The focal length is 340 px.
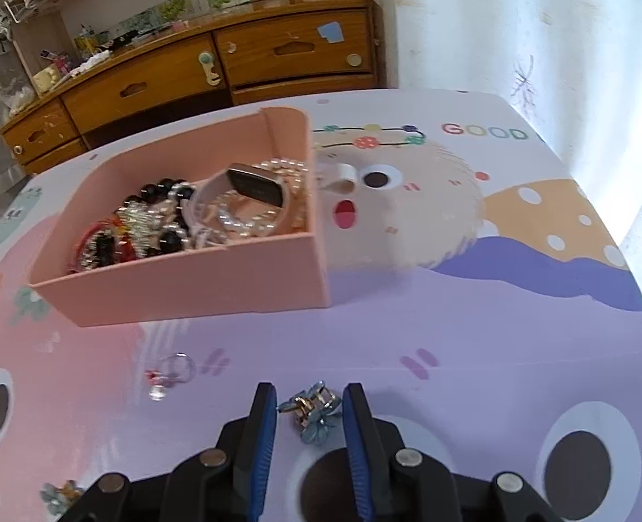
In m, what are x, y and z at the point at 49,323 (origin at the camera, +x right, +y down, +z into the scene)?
(-0.193, 0.038, 0.183)

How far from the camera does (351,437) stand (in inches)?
3.64

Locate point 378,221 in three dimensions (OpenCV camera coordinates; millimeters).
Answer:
(33, -24, 197)

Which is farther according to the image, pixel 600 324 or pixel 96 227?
pixel 96 227

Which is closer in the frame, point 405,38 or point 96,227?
point 96,227

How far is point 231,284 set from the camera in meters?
0.148

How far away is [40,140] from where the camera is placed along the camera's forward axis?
0.755 metres

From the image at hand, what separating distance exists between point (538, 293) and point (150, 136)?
15.74 inches

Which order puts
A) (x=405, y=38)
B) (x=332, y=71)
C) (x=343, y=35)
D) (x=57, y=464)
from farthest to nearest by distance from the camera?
(x=332, y=71) > (x=343, y=35) > (x=405, y=38) > (x=57, y=464)

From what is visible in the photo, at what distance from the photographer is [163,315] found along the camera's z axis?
16.7 cm

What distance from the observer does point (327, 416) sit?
126 millimetres

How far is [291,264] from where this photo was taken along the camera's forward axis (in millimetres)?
138

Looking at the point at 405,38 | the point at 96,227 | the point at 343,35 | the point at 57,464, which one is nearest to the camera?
the point at 57,464

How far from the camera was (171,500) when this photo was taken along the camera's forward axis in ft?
0.181

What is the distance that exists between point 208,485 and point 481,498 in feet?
0.223

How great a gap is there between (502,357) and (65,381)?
23.7 centimetres

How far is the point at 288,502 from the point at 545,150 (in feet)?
1.019

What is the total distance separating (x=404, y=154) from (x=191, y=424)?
22.4 centimetres

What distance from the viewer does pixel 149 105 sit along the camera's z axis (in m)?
0.735

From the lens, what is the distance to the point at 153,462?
0.119 meters

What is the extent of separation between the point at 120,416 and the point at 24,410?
0.090 m

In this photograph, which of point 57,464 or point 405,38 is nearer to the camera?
point 57,464

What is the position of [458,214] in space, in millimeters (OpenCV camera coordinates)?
(83, -30, 195)
